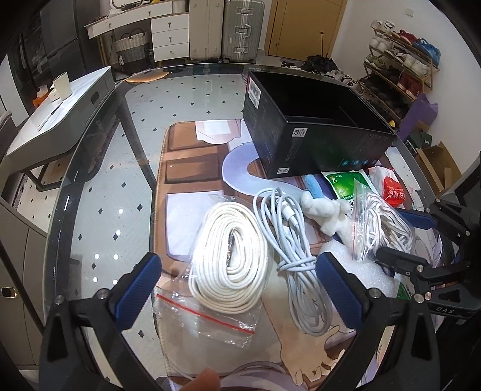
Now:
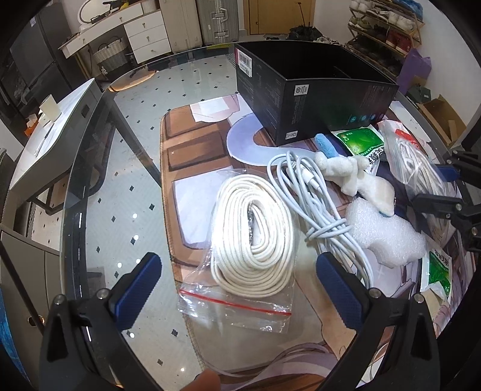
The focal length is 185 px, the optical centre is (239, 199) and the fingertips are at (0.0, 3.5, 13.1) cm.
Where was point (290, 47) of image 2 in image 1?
[300, 83]
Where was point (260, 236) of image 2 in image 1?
[236, 259]
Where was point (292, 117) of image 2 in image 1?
[287, 155]
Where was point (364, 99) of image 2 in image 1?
[359, 146]
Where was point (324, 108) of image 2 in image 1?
[319, 150]
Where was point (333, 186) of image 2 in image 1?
[313, 224]
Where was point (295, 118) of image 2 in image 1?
[289, 157]
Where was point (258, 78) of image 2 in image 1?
[262, 111]
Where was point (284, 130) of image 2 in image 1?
[277, 165]
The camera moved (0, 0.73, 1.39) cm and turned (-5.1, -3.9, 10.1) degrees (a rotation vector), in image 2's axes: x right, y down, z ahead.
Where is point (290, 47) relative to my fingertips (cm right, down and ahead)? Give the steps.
In image 1: (300, 83)
Lens distortion: too large to triangulate
Depth: about 17.5 cm
Right of the camera: about 6.7 cm
Down from the camera: about -20.2 cm
Offset = (right, down, depth) - fingertips = (6.7, -20.2, 17.5) - (0.0, 3.5, 13.1) = (6.7, -23.7, 4.4) cm
Between the fingers? no
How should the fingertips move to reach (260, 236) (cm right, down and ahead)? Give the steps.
In image 1: (236, 259)
Lens distortion: small
Corrected for the turn = (236, 259) rotated by (5.1, 3.9, -10.1) degrees = (257, 240)
Shift in y = 240 - 236 = 4 px, too small to triangulate
Depth: about 12.3 cm
Right of the camera = (x - centre x) * depth / focal length = (260 - 239) * 12.3 / 185 = 1.4 cm
Down from the camera = (y - centre y) * depth / focal length = (236 - 199) * 12.3 / 185 = 2.5 cm
Offset = (right, down, depth) - fingertips = (1.4, 2.5, 12.3) - (0.0, 3.5, 13.1) = (1.4, -1.0, -0.8) cm
Between the fingers? maybe
